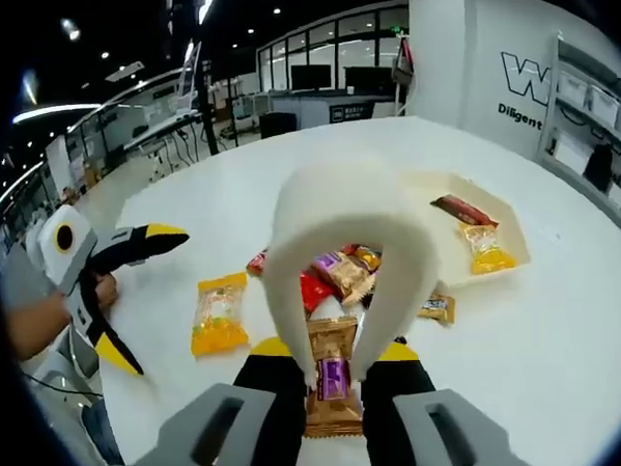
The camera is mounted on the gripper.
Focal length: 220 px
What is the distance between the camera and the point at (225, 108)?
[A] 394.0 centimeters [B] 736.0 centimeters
A
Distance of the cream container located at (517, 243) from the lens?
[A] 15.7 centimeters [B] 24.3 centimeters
A
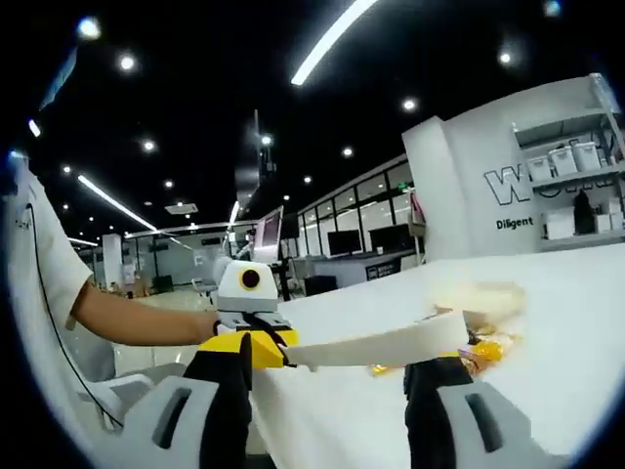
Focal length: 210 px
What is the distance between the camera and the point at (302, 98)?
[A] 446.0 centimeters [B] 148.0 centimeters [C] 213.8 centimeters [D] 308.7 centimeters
C
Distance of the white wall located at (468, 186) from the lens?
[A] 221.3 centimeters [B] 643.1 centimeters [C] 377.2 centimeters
A
